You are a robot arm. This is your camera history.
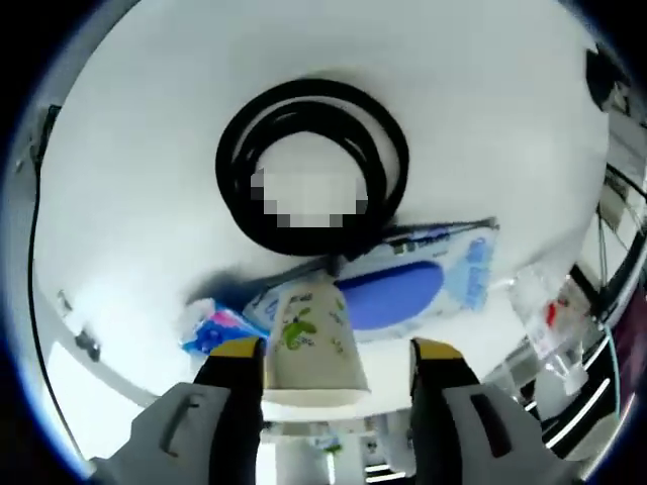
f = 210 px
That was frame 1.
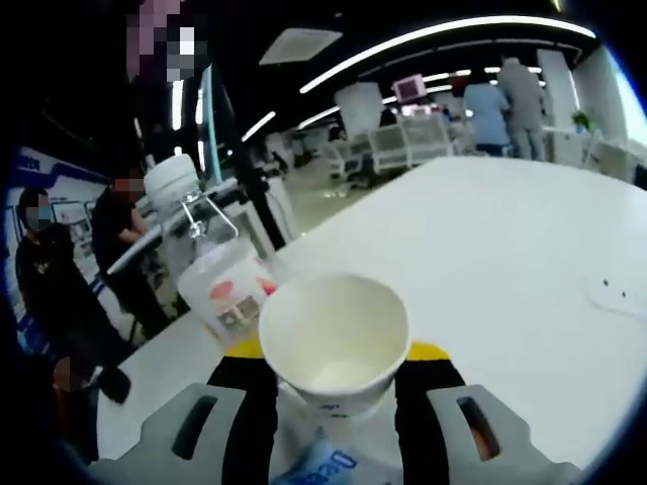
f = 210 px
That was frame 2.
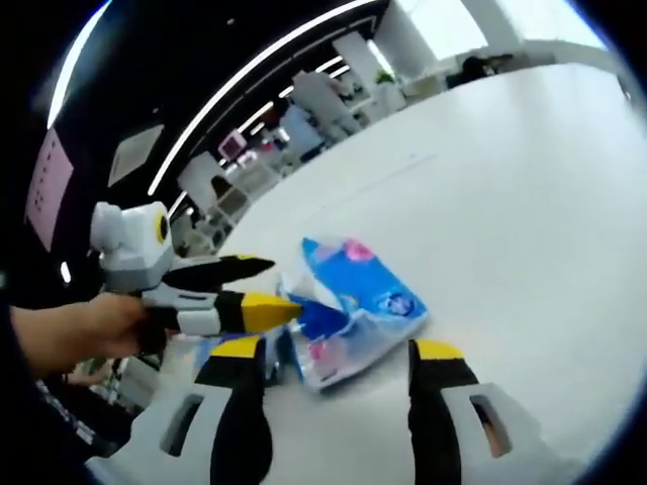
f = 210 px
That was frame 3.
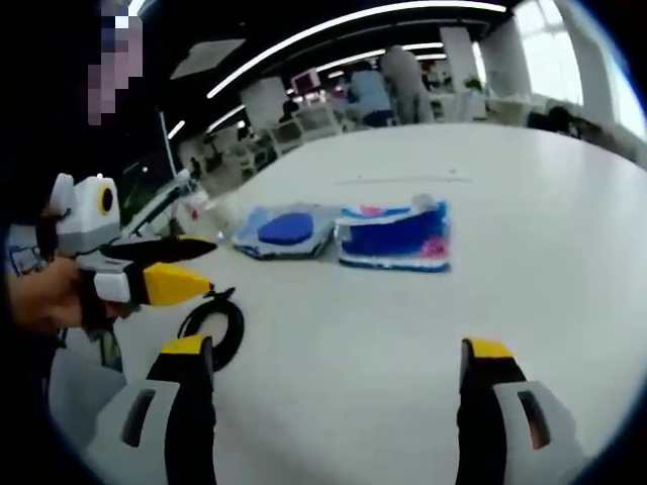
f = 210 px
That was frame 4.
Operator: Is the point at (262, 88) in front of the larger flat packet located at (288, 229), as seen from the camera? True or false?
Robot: False
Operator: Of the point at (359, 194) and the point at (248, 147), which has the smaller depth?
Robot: The point at (359, 194)
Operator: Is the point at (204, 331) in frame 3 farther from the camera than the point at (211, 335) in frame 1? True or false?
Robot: False
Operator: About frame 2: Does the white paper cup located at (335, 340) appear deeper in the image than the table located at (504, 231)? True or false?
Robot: False
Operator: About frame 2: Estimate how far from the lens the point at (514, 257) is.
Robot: 7 inches
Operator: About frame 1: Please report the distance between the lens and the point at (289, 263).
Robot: 6 inches
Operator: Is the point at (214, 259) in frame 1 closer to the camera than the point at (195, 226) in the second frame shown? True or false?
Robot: False
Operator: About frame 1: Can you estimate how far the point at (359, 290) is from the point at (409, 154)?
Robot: 4 inches
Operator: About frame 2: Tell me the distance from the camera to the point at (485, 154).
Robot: 65 inches
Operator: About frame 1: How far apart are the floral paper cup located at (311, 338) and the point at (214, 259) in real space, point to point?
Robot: 4 inches
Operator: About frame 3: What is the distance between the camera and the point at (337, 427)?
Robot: 4 inches
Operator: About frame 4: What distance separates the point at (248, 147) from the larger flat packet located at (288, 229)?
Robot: 137 inches
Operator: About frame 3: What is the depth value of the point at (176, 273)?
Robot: 7 inches
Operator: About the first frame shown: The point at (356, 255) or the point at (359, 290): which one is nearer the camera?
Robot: The point at (356, 255)
